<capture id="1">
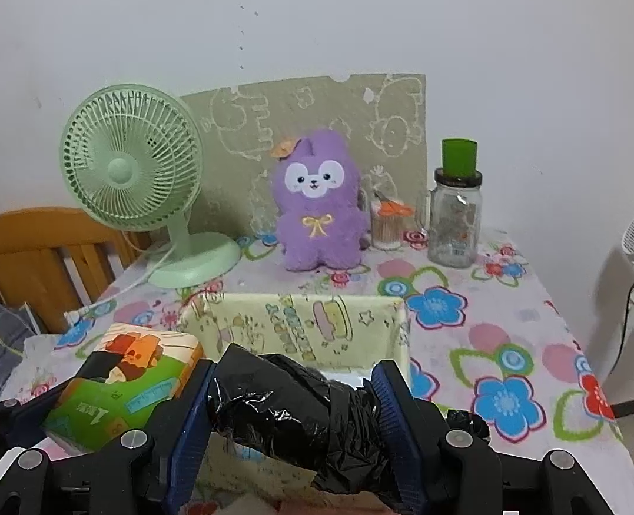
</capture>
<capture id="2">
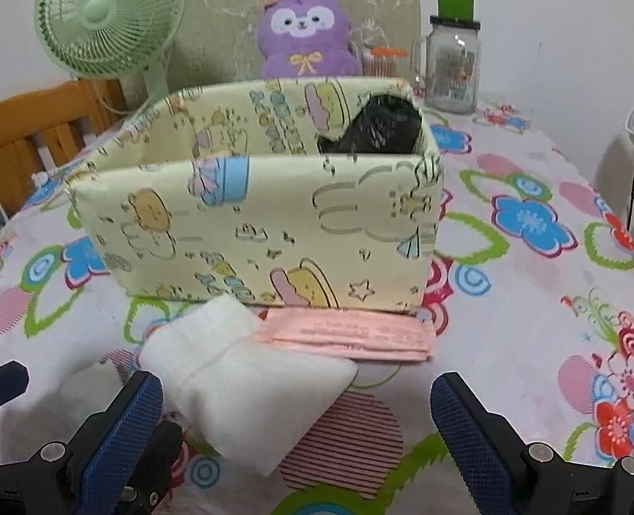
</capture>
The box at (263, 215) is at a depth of 16.2 centimetres.
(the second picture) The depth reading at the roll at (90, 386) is 15.1 centimetres.
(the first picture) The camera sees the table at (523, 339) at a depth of 37.4 centimetres.
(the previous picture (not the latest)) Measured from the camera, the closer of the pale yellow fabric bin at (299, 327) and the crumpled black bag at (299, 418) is the crumpled black bag.
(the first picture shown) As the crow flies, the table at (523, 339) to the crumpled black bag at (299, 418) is 37.7 centimetres.
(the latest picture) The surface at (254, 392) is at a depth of 14.8 centimetres.
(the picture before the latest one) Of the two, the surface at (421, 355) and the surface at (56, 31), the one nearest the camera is the surface at (421, 355).
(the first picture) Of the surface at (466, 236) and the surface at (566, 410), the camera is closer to the surface at (566, 410).
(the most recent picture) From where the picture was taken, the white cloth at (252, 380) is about 15.2 centimetres away.
